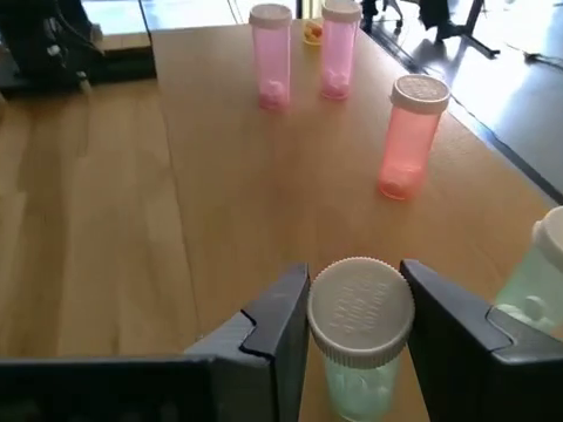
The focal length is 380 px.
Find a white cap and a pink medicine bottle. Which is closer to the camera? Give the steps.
White cap: at (360, 304), depth ~ 8.9 cm
Pink medicine bottle: at (340, 75), depth ~ 27.0 cm
Comparison: 8.9 < 27.0
Closer to the camera: white cap
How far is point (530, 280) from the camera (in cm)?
13.0
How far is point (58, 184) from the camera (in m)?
0.407
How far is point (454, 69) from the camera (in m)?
2.486
